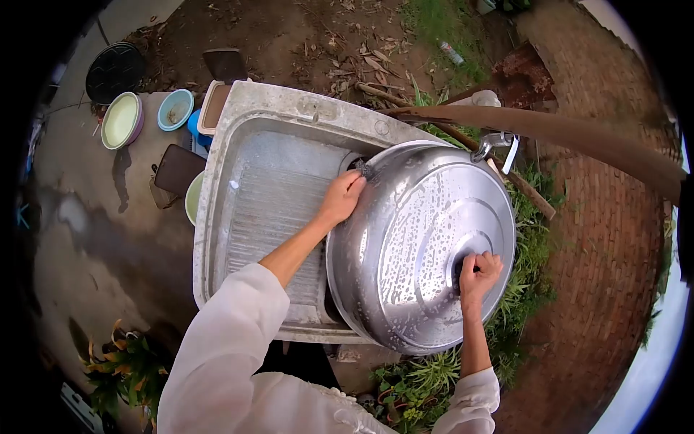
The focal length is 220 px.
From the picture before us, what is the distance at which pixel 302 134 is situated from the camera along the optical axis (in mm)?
484

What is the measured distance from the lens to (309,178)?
521 mm

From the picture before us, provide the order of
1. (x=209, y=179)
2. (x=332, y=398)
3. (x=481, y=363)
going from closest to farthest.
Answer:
(x=332, y=398) < (x=481, y=363) < (x=209, y=179)

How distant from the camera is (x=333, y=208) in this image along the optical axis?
0.407 meters

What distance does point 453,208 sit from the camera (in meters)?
0.405

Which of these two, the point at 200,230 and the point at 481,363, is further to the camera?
the point at 200,230

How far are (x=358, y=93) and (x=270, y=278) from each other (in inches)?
55.51

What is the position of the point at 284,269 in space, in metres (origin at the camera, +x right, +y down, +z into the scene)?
(-0.113, 0.060, 0.334)

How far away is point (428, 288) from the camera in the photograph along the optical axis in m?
0.405

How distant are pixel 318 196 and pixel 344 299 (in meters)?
0.248

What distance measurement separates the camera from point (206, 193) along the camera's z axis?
37.4 centimetres

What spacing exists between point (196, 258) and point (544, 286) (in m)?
2.014

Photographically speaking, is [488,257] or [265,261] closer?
[265,261]

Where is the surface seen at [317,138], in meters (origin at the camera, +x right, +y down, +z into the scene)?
(-0.092, -0.220, 0.497)

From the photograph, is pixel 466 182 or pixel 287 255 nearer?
pixel 287 255

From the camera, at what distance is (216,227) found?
1.395 ft

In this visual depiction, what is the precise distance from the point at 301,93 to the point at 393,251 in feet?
1.242

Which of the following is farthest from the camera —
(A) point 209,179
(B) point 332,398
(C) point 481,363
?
(A) point 209,179

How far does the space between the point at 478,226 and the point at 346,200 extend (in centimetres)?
28.0

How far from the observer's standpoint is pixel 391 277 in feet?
1.288

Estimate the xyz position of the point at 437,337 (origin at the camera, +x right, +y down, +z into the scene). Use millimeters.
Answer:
(191, 250, 454)

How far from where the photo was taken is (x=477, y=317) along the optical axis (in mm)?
364

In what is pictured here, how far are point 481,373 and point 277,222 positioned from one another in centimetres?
53.6
